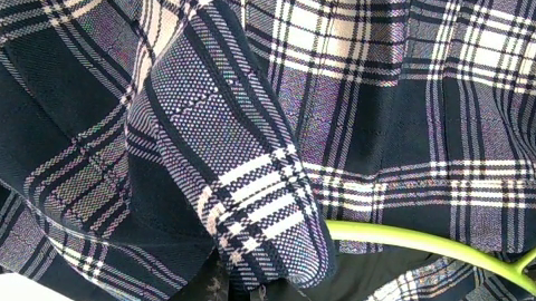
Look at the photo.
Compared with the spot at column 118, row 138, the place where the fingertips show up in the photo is lower.
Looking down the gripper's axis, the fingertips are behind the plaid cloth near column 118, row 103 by 6.4cm.
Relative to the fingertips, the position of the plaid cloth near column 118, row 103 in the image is higher.
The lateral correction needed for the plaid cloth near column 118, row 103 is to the left.
